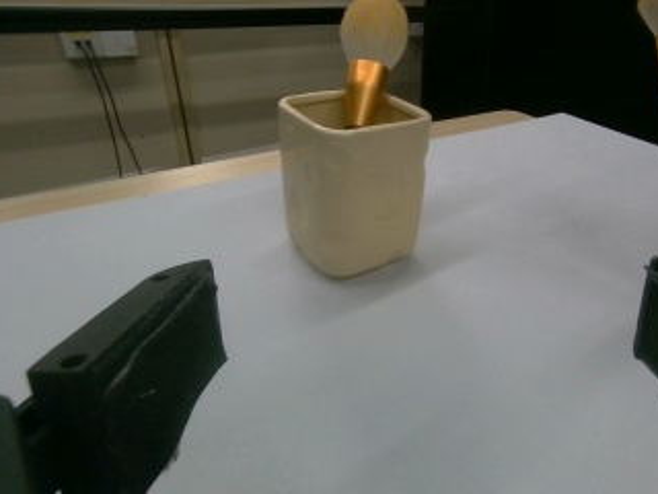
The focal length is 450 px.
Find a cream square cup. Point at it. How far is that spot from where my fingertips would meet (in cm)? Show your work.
Where the fingertips would meet: pixel (421, 276), depth ~ 11.4 cm
Cream square cup: pixel (354, 169), depth ~ 26.3 cm
Ahead = object depth - fingertip depth = 26.3 - 11.4 = 14.9 cm
Right of the fingertips ~ -2.6 cm
Down from the fingertips ~ -5.3 cm
Total distance = sqrt(ahead**2 + right**2 + down**2) = sqrt(14.9**2 + (-2.6)**2 + (-5.3)**2) = 16.0 cm
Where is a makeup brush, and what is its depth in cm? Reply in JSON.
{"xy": [375, 25], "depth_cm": 29.6}
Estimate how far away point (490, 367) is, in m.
0.255
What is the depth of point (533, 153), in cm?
54.5
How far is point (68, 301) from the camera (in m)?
0.281
